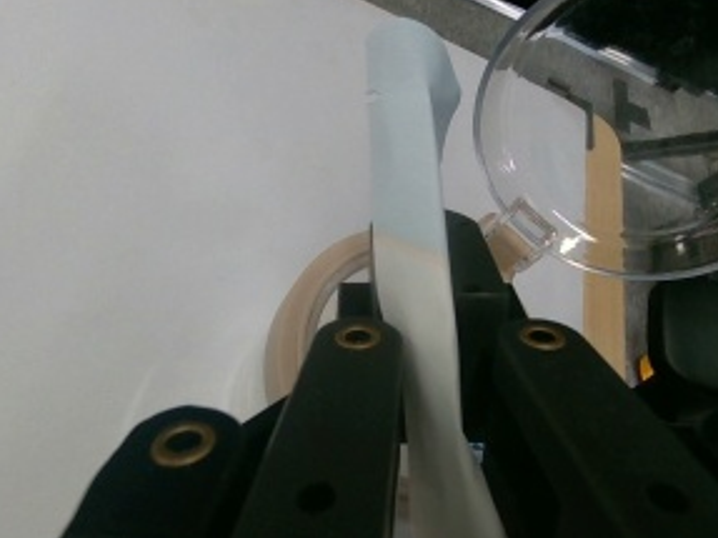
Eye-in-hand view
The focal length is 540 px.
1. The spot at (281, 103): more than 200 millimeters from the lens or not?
yes
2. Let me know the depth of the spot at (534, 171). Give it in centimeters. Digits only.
15.2
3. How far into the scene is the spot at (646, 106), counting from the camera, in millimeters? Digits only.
138
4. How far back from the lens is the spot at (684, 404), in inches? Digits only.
13.6
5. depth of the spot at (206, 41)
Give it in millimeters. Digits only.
279
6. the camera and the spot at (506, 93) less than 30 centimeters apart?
yes
